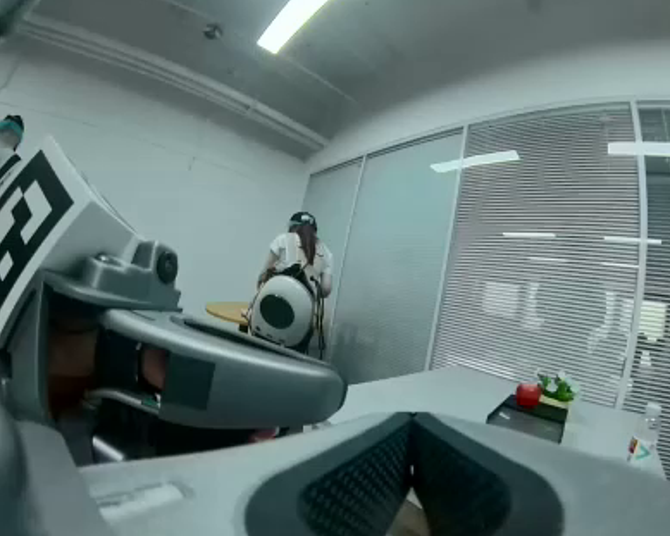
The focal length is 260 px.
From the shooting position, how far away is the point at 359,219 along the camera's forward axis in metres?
2.511

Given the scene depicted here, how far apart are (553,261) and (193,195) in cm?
357.9

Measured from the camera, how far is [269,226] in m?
3.519

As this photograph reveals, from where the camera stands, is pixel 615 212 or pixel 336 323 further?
pixel 336 323

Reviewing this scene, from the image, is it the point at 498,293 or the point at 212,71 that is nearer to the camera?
the point at 498,293

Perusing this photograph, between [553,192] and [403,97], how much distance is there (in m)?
1.907

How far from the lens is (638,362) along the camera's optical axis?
608mm

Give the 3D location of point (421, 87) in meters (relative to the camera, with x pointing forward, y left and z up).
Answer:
(2.196, -0.736, 1.802)

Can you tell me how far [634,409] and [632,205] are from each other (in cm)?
102.1

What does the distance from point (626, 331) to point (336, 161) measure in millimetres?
3165

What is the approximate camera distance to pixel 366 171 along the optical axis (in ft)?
8.507

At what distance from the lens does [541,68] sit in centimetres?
121.4

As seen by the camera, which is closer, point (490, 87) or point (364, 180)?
point (490, 87)

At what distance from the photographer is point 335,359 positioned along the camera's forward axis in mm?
2419

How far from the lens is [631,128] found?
2.406ft

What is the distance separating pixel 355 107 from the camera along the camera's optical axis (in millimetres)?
3086

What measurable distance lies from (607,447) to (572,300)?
784 mm

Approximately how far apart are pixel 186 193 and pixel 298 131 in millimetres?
1520

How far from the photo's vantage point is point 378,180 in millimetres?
2404

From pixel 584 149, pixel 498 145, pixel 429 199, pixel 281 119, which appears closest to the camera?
pixel 584 149

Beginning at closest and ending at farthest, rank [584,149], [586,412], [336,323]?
1. [586,412]
2. [584,149]
3. [336,323]

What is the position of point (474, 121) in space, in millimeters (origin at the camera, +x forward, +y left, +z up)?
(1602, -961, 1117)

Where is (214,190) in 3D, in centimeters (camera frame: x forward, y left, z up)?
(319.9, 149.6, 93.3)
